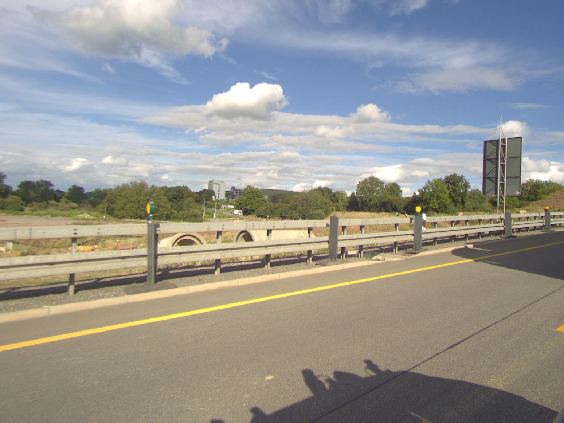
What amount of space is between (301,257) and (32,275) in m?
6.58

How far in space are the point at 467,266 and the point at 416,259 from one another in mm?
1480

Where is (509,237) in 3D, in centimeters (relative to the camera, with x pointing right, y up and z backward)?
(1031, -113, -1582)

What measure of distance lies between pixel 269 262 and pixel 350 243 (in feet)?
8.17

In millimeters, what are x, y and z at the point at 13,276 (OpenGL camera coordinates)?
(-3818, -894, -5428)

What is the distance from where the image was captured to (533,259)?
9.87 metres

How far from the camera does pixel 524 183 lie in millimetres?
18227

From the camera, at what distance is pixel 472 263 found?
925cm

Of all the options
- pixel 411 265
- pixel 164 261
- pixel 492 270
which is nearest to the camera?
pixel 164 261

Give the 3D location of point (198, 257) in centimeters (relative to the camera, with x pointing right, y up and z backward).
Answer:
(-160, -86, -714)

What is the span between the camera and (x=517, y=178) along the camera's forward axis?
18487mm

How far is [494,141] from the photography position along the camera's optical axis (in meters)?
19.4

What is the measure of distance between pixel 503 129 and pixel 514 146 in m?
1.07

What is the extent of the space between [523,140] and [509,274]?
1386cm

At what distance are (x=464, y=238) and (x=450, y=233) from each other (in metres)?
2.71

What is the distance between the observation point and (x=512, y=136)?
61.4ft

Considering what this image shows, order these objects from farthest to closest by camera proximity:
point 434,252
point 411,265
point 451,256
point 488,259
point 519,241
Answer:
point 519,241 > point 434,252 > point 451,256 > point 488,259 > point 411,265

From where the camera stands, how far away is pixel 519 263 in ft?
30.5

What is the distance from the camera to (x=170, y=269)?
8.54 m

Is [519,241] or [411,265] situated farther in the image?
[519,241]

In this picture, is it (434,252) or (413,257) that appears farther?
(434,252)

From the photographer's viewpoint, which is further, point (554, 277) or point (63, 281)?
point (63, 281)

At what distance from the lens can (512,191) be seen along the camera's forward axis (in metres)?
18.7
